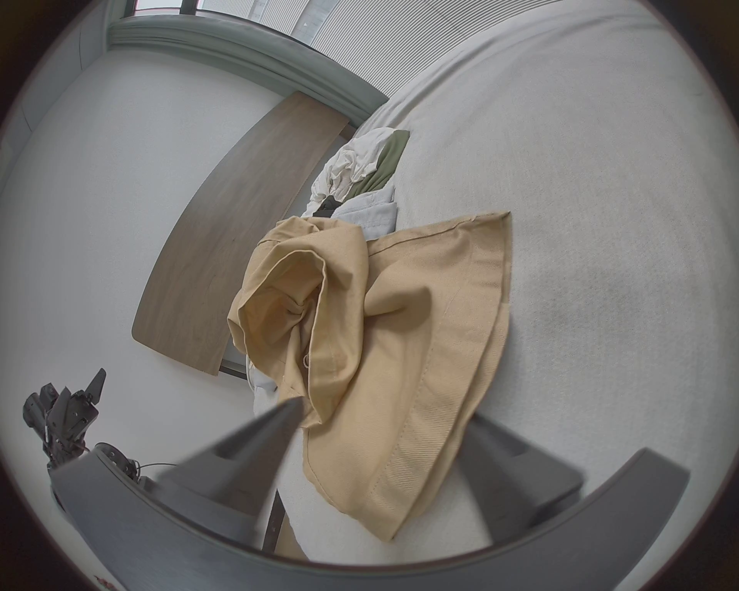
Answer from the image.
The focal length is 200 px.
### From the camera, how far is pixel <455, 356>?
0.071 metres.

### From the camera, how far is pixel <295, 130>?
0.805 metres.

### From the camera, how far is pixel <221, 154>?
0.673 metres.

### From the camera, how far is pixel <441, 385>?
0.070 metres.

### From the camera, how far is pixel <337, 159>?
0.383 metres.

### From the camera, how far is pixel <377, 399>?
0.118 metres.

